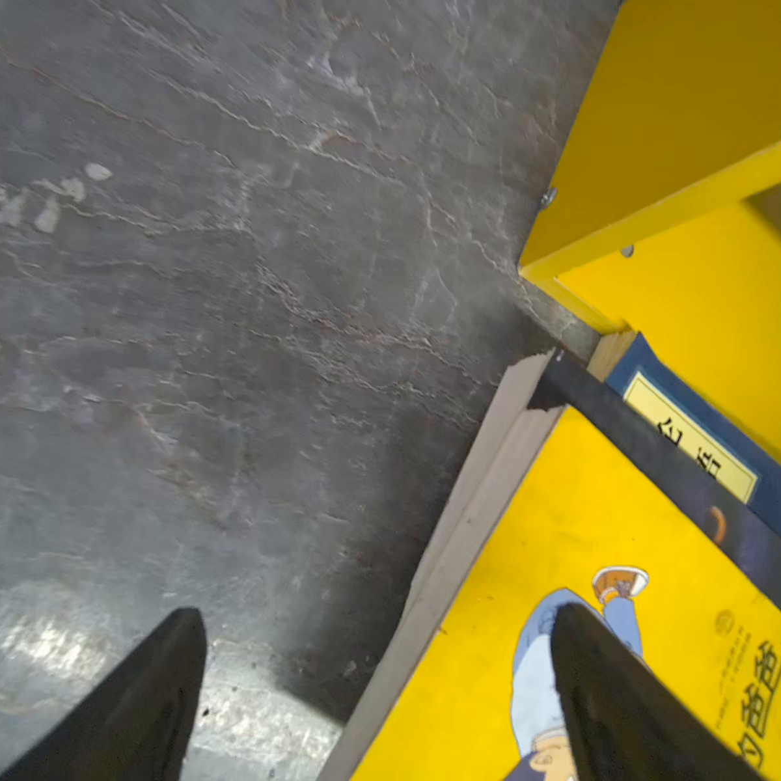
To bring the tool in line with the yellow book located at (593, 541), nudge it right.
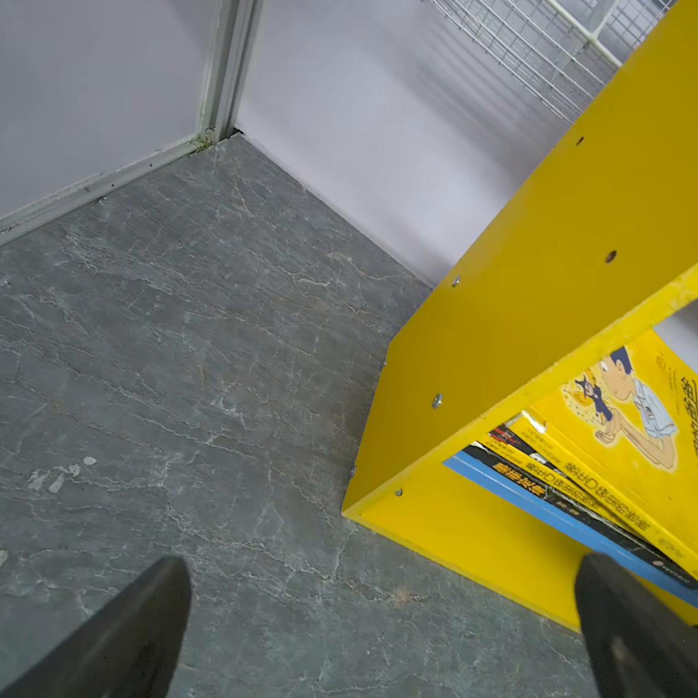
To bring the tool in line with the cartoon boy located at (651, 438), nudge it right.
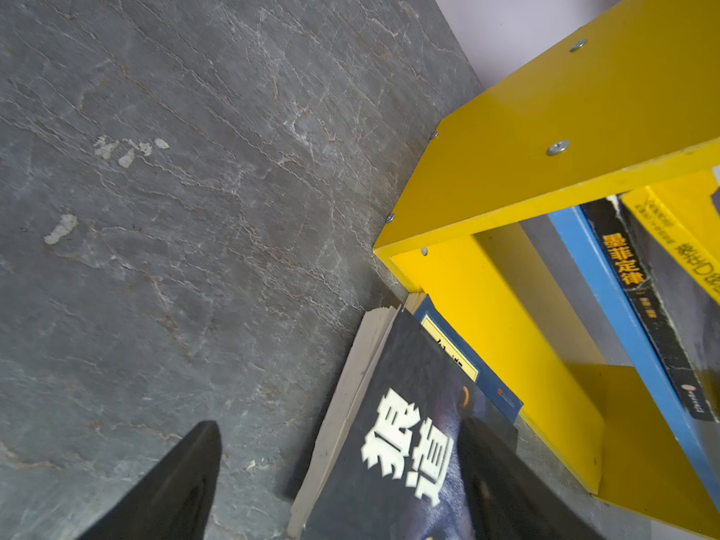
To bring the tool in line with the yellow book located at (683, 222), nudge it right.
